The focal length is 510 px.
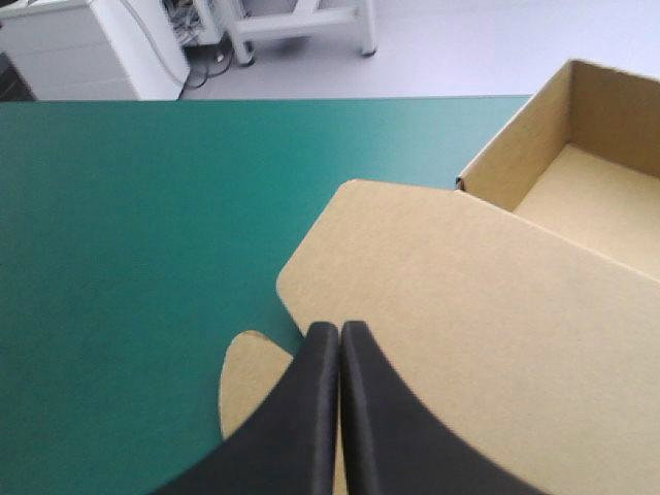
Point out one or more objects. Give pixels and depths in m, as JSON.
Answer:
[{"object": "lid", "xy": [464, 341], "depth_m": 0.337}]

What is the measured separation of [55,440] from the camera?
442mm

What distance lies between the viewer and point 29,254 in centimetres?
59.4

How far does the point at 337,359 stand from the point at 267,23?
7.900 ft

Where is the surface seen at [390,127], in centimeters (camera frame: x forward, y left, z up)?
(63.9, -7.7, 12.1)

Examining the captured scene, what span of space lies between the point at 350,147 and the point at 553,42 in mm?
1766

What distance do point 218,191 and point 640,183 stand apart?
1.504 ft

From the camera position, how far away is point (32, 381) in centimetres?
48.5

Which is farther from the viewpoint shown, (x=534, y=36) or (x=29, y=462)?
(x=534, y=36)

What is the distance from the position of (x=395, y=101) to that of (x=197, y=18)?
6.694 feet

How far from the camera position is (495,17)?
7.277ft

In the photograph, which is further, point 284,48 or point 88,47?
point 284,48

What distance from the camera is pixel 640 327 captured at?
1.022 ft

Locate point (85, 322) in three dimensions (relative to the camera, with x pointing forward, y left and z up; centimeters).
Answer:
(51.9, 24.7, -10.0)

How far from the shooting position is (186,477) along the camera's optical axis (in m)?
0.063

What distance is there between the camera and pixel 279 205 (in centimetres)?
58.3

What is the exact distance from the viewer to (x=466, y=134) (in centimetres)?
60.8
